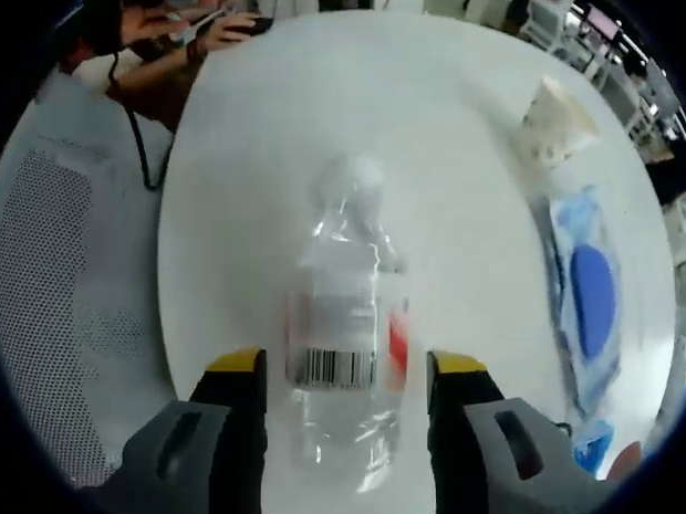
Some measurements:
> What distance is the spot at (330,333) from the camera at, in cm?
Approximately 8.2 centimetres.
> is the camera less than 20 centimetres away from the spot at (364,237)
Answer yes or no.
yes
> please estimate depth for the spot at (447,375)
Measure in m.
The camera is 0.078 metres from the spot at (447,375).
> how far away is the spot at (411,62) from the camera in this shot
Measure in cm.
I'd say 19.9 centimetres.
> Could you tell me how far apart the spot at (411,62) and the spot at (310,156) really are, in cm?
About 19.2 centimetres.
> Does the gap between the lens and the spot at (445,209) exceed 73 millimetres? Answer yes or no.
yes
